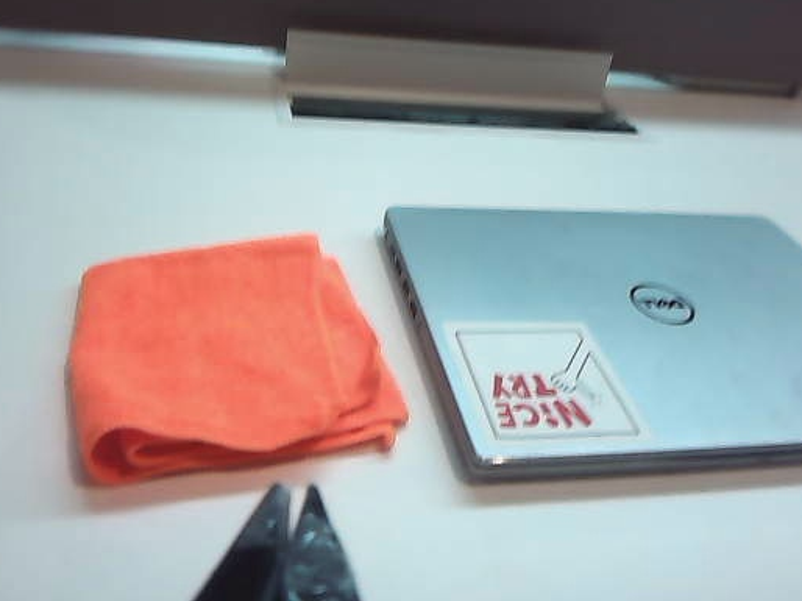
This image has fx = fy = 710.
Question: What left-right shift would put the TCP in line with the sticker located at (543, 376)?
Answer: 4.1 in to the right

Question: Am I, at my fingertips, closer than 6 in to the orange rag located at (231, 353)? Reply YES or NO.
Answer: NO

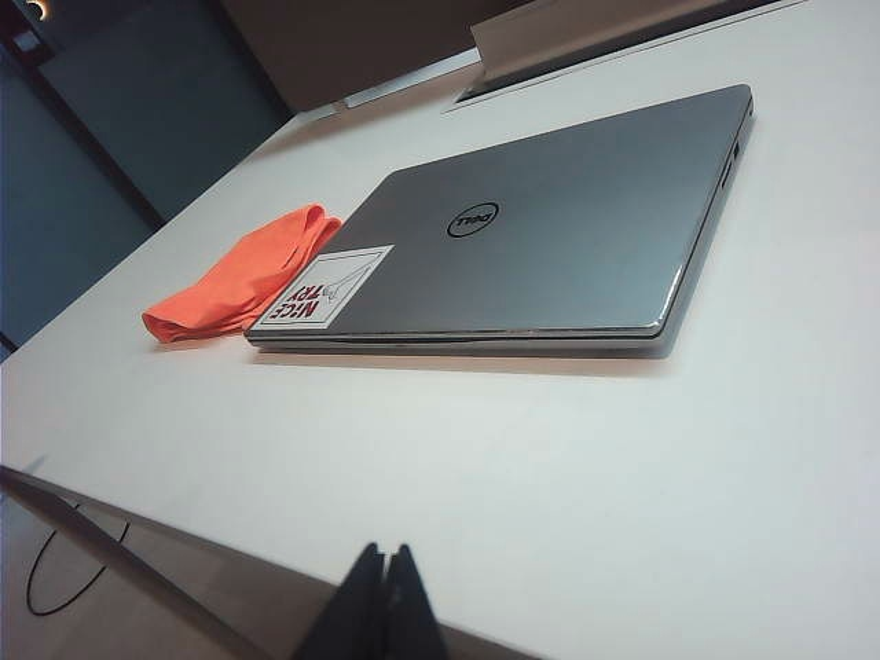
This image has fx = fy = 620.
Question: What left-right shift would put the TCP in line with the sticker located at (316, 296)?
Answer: 3.7 in to the left

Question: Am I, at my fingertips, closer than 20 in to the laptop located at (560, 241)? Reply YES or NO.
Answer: YES

